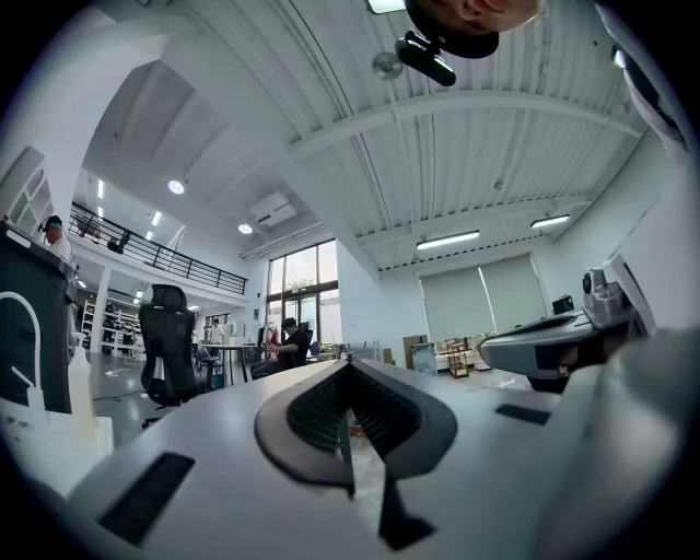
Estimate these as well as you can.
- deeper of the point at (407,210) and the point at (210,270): point at (210,270)
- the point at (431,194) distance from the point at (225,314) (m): 8.45
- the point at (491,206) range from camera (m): 2.18
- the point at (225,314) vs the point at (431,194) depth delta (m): 4.39
